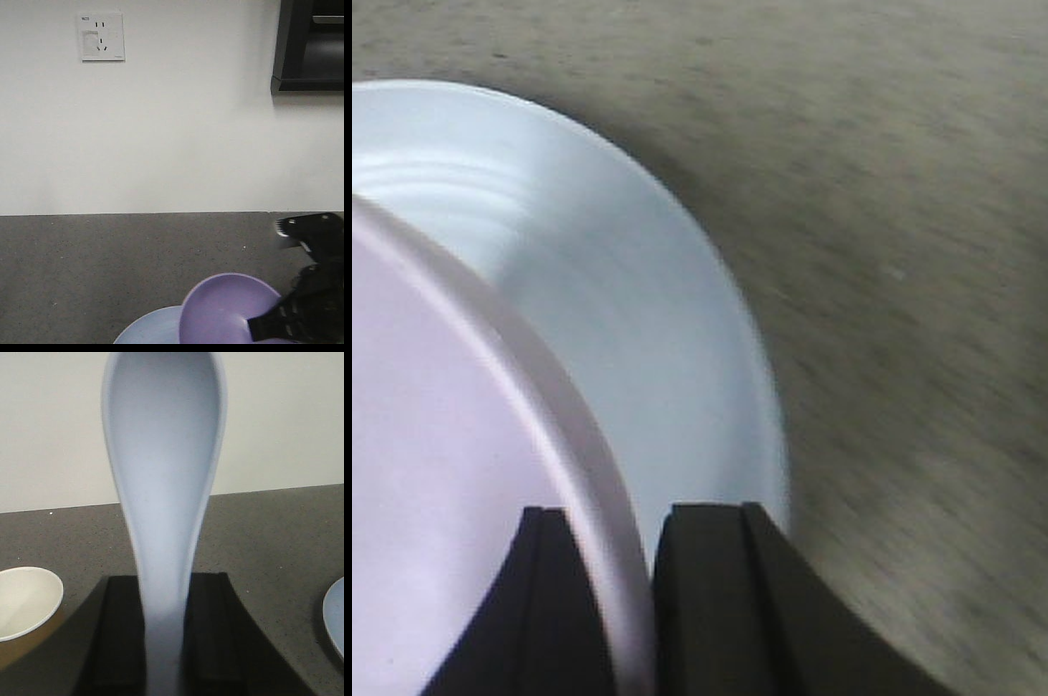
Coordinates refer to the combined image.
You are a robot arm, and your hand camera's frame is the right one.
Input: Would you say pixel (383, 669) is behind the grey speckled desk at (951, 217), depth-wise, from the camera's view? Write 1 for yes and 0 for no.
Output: 0
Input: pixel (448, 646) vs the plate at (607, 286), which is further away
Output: The plate at (607, 286), it's more distant.
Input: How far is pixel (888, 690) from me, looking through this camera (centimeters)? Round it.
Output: Somewhere near 7 cm.
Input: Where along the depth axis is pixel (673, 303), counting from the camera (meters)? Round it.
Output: Pixel (673, 303) sits about 0.24 m away.
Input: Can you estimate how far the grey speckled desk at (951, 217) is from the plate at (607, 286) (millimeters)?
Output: They're about 102 mm apart.
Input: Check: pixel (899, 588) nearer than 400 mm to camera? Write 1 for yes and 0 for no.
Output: 1
